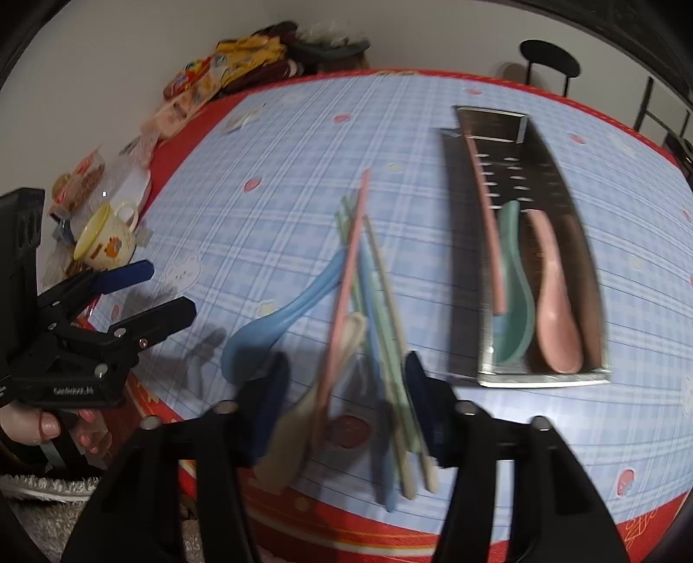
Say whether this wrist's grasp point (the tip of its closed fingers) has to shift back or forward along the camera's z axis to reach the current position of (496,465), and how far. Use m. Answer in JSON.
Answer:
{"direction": "back", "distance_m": 0.082}

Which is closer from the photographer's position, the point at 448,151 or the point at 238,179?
the point at 448,151

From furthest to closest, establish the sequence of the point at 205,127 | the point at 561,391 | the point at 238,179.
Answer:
1. the point at 205,127
2. the point at 238,179
3. the point at 561,391

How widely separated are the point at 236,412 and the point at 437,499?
0.147m

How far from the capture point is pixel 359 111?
1.068 ft

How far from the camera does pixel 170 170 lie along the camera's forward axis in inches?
16.17

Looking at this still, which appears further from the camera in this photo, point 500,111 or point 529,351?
point 500,111

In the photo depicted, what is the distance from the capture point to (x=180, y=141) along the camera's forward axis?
1.559 ft

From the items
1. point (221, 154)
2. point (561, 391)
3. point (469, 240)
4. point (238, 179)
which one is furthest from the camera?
point (221, 154)

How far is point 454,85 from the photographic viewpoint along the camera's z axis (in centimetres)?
32.3

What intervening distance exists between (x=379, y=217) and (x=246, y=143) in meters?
0.282

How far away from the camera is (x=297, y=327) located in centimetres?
20.3

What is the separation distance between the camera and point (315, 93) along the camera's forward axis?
0.393 meters

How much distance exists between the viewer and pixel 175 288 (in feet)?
0.846

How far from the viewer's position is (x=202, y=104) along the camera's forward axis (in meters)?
0.560

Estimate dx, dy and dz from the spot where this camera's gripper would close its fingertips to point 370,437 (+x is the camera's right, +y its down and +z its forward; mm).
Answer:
(15, 63, 27)

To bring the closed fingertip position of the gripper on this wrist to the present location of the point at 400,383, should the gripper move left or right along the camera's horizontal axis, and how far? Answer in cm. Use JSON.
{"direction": "right", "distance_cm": 3.5}

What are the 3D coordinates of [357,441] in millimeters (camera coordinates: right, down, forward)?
(8, 102, 157)

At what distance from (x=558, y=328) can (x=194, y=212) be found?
41.2 centimetres

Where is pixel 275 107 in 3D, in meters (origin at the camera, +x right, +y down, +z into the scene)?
(-0.130, -0.336, 0.402)

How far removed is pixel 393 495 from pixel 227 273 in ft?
0.782

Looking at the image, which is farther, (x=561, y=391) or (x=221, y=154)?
(x=221, y=154)

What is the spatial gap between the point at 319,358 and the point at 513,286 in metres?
0.148

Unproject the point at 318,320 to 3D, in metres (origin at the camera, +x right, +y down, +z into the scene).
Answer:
(-0.020, 0.025, 0.202)

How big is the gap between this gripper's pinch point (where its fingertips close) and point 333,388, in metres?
0.059

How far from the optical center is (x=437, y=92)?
319 mm

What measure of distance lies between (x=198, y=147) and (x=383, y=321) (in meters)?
0.494
